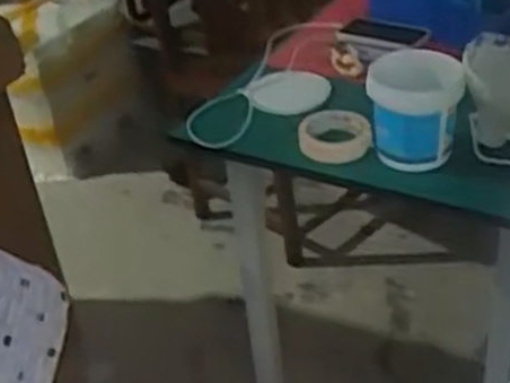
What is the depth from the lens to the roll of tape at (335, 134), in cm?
127.8
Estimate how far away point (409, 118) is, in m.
1.169
